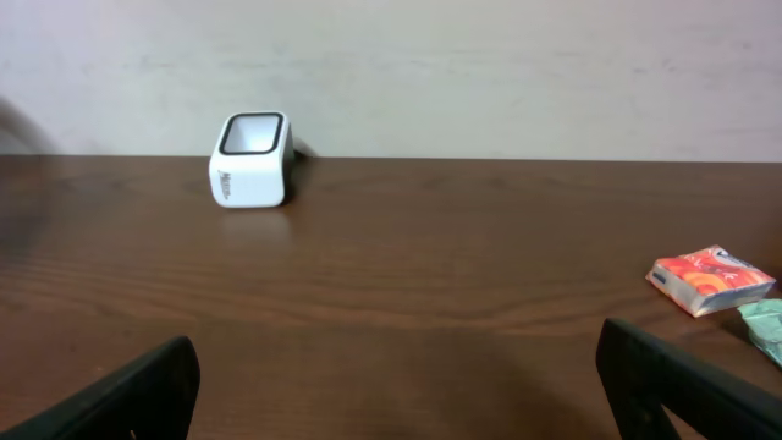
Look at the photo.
Robot, is the orange packet under 30 inches from your finger tips?
Yep.
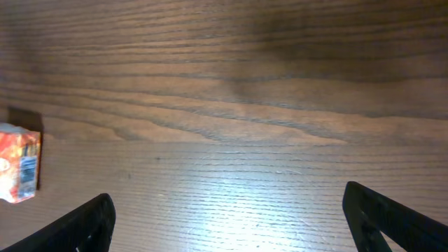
Robot, is the orange packet under 19 inches from your finger tips?
Yep.
